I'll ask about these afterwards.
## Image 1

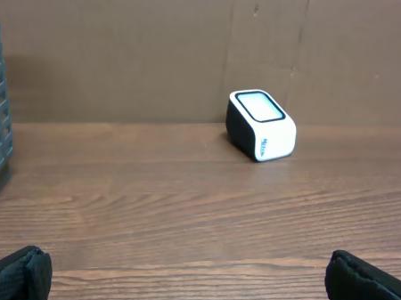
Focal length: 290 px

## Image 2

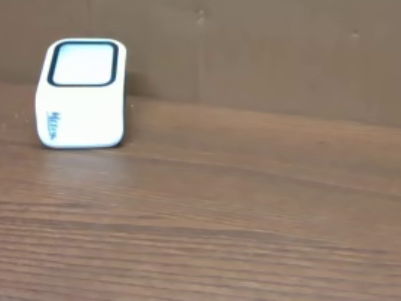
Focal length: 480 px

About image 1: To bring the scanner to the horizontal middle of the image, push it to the left.
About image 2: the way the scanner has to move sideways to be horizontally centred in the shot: right.
